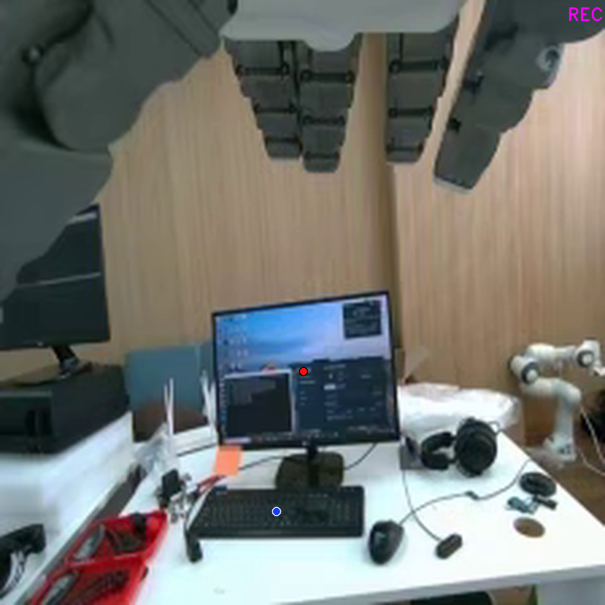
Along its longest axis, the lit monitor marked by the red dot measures 526 millimetres.
